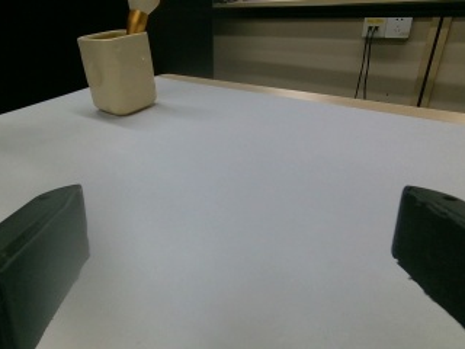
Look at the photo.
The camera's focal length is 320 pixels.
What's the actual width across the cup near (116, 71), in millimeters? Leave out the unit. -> 101
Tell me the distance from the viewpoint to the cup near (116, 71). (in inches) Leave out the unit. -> 17
